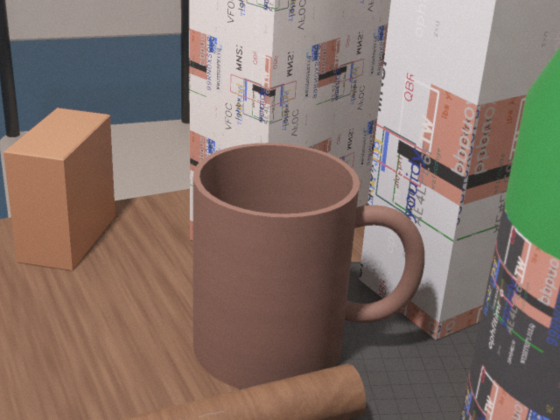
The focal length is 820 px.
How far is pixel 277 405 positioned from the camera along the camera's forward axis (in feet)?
1.177

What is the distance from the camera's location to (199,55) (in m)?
0.459

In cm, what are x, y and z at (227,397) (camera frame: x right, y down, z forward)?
(-2.3, 8.2, 35.9)

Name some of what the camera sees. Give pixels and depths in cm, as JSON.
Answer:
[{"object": "mug", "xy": [282, 261], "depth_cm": 36.5}, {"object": "box", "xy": [60, 187], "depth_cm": 46.0}]

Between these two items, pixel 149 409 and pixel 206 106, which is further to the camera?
pixel 206 106

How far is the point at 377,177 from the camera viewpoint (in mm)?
453

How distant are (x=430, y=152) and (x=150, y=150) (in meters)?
1.396

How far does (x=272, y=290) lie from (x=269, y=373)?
0.048 meters

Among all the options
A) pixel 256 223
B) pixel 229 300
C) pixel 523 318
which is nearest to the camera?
pixel 523 318

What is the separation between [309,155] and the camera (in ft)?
1.372

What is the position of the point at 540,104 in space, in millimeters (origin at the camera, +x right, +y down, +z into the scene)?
(74, -30, 232)

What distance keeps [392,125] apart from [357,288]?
105 mm

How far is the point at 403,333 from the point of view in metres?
0.447

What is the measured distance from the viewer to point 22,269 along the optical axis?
1.591 ft

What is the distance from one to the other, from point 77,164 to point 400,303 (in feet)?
0.651

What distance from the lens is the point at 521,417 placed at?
0.260 m

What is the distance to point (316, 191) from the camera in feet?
1.394
